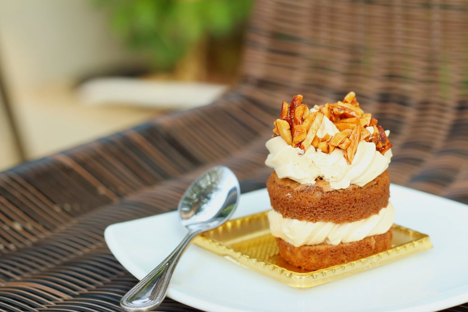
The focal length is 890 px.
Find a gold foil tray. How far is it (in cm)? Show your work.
Pixel: (268, 260)
Edges: (193, 241), (431, 247)
Size in the image = √((431 - 193)² + (247 - 241)²) = 238 px
True size ≈ 11.9 cm
Depth = focal length × true size / size in the image = 890 × 11.9 / 238 = 44.5 cm
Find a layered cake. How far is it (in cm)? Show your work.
Pixel: (328, 183)
Edges: (326, 104), (332, 264)
Size in the image = √((332 - 326)² + (264 - 104)²) = 160 px
True size ≈ 7.9 cm
Depth = focal length × true size / size in the image = 890 × 7.9 / 160 = 43.9 cm
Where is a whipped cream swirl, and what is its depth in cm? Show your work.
Pixel: (329, 228)
Edges: (271, 231), (392, 223)
Size in the image = √((392 - 271)² + (231 - 223)²) = 121 px
True size ≈ 6.1 cm
Depth = focal length × true size / size in the image = 890 × 6.1 / 121 = 44.9 cm
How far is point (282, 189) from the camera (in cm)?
44.3
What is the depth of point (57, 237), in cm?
52.2
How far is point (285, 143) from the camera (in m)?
0.440
